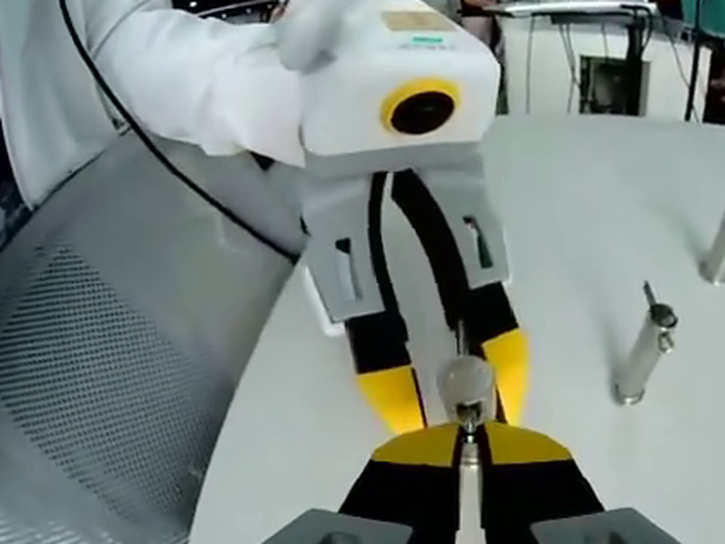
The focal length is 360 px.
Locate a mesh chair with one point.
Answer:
(71, 378)

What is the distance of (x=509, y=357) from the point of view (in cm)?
13.9

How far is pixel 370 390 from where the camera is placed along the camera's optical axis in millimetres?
134

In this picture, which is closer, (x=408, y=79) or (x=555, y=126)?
(x=408, y=79)

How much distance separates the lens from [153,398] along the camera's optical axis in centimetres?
21.2

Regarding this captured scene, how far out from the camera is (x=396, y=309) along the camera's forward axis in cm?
14.1

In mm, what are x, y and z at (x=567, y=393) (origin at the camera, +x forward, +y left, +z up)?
(156, -100, -63)

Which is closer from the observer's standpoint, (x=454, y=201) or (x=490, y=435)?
(x=490, y=435)

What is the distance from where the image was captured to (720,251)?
0.492 ft

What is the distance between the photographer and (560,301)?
7.90 inches

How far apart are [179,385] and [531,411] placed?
227 millimetres

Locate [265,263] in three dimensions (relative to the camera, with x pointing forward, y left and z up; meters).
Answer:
(0.304, 0.083, 0.007)

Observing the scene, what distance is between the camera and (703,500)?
0.084 m

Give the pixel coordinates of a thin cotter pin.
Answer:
[468, 448]

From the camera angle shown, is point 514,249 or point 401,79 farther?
point 514,249

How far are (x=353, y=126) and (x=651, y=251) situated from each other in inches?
9.12

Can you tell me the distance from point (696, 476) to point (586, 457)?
0.196 ft

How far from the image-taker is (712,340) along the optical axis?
13.7cm

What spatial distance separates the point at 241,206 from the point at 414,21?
0.749 feet
